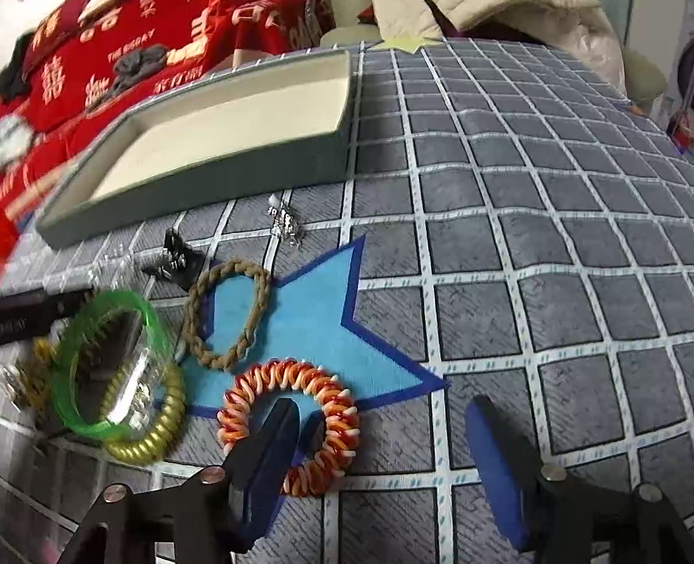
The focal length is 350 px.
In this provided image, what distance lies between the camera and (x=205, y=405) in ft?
0.45

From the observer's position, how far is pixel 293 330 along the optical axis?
153 mm

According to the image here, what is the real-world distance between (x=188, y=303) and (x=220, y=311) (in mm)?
19

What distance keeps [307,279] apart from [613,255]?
16.2cm

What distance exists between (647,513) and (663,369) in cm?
10.1

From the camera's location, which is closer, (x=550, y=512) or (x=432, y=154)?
(x=550, y=512)

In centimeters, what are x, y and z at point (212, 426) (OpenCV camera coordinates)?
(-5.7, 5.9, 13.1)

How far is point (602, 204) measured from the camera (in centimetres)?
17.2

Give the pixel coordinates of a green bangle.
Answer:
[109, 361]

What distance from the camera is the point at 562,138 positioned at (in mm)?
222

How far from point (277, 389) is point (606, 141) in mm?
303

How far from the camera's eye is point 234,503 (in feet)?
0.22

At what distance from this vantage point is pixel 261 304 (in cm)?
15.8

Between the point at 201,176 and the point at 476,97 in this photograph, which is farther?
the point at 476,97

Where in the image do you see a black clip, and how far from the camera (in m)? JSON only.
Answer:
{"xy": [178, 264], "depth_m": 0.180}

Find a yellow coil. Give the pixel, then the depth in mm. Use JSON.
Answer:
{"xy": [156, 430], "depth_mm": 125}

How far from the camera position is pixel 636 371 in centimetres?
10.9

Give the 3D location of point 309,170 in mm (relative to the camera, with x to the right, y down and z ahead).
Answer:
(-24, -68, 207)

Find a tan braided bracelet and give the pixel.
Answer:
(227, 320)

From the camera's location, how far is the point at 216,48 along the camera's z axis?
814mm

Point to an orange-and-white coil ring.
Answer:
[341,427]

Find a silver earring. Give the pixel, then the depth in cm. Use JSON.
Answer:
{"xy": [284, 221], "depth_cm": 19.6}

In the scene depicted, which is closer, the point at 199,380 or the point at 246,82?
the point at 199,380
